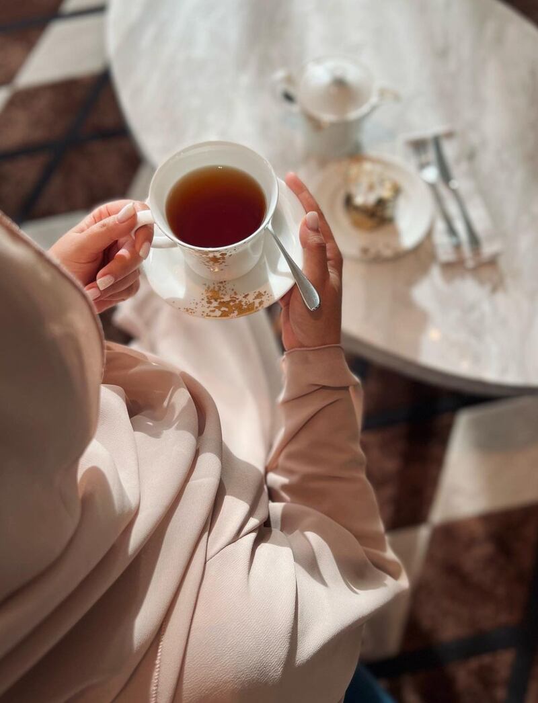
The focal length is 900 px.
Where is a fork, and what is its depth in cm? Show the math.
Location: (433, 183)
Edges: (417, 141), (458, 246)
Size in pixels = sqrt((458 - 417)^2 + (246 - 141)^2) = 113 px
Physical size ≈ 13.2 cm
Depth = focal length * physical size / size in pixels = 900 * 13.2 / 113 = 105.1 cm
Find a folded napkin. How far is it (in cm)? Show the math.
Location: (451, 205)
Edges: (432, 129), (478, 264)
Size in pixels = sqrt((478 - 432)^2 + (264 - 129)^2) = 143 px
Physical size ≈ 16.3 cm
Depth = focal length * physical size / size in pixels = 900 * 16.3 / 143 = 102.6 cm
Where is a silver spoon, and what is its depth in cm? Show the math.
Location: (298, 276)
Edges: (269, 224), (317, 309)
Size in pixels = sqrt((317 - 269)^2 + (309 - 224)^2) = 98 px
Physical size ≈ 8.5 cm
Depth = focal length * physical size / size in pixels = 900 * 8.5 / 98 = 78.1 cm
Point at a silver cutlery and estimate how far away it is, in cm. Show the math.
Location: (454, 191)
Edges: (433, 138), (478, 247)
Size in pixels = sqrt((478 - 433)^2 + (247 - 138)^2) = 118 px
Physical size ≈ 13.7 cm
Depth = focal length * physical size / size in pixels = 900 * 13.7 / 118 = 104.5 cm
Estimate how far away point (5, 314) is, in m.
0.578
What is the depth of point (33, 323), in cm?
58.7
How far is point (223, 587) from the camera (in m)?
0.724
